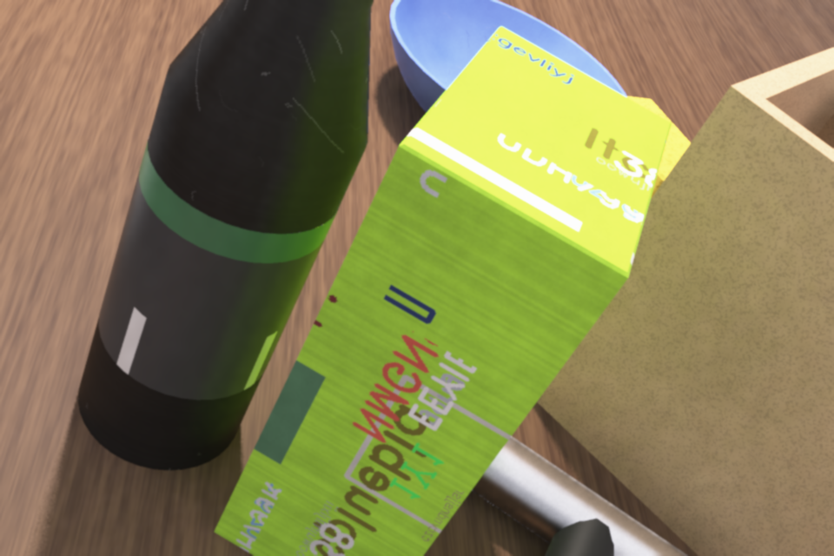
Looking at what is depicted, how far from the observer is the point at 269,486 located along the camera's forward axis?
0.306 meters

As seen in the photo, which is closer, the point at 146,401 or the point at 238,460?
the point at 146,401

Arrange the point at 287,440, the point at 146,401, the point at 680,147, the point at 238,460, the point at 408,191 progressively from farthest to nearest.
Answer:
the point at 680,147 → the point at 238,460 → the point at 146,401 → the point at 287,440 → the point at 408,191

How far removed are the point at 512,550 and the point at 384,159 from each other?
0.248 m

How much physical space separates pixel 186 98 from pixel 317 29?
4.1cm

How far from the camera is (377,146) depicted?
55.0 cm

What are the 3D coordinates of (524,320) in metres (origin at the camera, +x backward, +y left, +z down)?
(-0.241, -0.027, 0.011)

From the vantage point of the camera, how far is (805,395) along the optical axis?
363 mm

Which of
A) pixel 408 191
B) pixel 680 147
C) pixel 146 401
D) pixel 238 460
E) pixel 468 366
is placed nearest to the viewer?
pixel 408 191

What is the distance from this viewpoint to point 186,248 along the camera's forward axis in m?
0.275

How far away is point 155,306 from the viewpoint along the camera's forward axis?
29.1cm

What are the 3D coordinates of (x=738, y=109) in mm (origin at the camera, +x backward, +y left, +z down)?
(-348, -116, -61)

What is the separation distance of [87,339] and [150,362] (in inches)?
2.95

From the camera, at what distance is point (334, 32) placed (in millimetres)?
246

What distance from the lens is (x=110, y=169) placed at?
0.443 m

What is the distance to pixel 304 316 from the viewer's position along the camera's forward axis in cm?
42.4

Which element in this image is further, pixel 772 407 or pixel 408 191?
pixel 772 407

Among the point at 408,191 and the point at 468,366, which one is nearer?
the point at 408,191

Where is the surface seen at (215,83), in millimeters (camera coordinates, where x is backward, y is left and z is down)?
(-250, 53, -51)

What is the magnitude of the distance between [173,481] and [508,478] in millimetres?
126

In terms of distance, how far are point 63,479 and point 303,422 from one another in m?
0.094

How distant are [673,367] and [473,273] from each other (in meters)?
0.185

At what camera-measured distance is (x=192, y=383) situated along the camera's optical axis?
1.014 feet
